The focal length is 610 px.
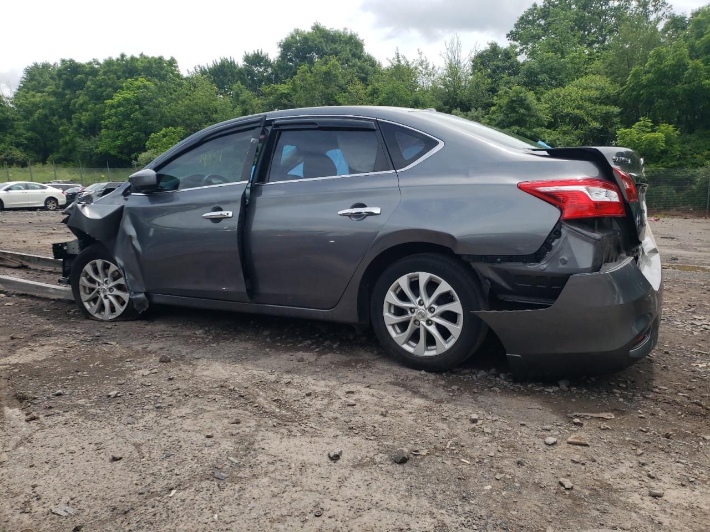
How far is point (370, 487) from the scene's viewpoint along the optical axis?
8.00 feet

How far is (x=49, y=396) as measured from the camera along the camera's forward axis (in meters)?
3.50

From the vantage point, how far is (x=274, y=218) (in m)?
4.14

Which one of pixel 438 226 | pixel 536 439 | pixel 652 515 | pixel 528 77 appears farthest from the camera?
pixel 528 77

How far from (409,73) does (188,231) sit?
129ft

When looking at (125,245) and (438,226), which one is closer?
(438,226)

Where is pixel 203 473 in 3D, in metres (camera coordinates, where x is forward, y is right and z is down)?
(2.56, -0.64, 0.88)

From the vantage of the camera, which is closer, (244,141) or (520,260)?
(520,260)

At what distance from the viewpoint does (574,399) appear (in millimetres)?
3305

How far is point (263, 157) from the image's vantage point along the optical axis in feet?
14.3

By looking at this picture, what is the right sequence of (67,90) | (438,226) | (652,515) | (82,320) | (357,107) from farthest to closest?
1. (67,90)
2. (82,320)
3. (357,107)
4. (438,226)
5. (652,515)

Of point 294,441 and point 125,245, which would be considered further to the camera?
point 125,245

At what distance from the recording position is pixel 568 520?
2.19 metres

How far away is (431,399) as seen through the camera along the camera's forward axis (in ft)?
10.9

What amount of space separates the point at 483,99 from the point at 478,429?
101ft

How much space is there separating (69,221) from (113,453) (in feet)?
10.4

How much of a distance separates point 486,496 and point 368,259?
1.73 meters

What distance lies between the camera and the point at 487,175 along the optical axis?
3426 mm

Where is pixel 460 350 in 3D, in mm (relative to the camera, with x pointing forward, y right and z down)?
(3518, 612, 490)

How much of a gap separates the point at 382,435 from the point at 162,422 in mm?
1127

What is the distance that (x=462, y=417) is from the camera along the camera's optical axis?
3.09m

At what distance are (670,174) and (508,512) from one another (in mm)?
21830

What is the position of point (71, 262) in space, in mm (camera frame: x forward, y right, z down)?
(5602, -2613, -33)
